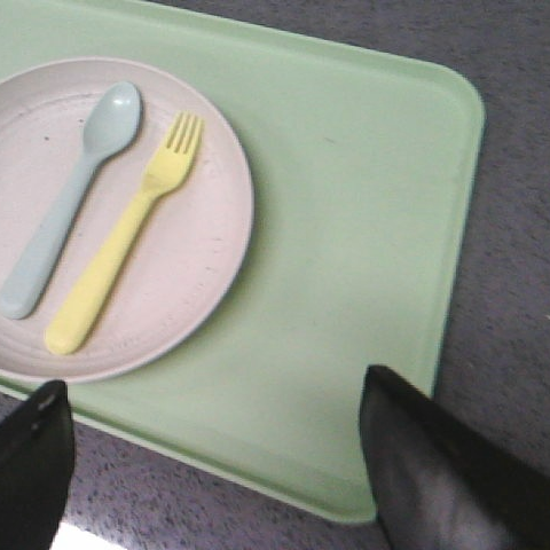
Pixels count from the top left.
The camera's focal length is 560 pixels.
Question: What distance along the pointing axis separates the jaws from the yellow fork at (126, 245)?
Answer: 204 millimeters.

Question: If the jaws kept going straight ahead, would they pass within 30 millimeters of the yellow fork at (126, 245)?
Answer: No.

Question: Should the hand be moved left or right to match up with the pale blue-grey spoon at (69, 215)?
Answer: Left.

Question: How far back from the lens is the pale blue-grey spoon at (69, 215)?
Answer: 329 millimeters.

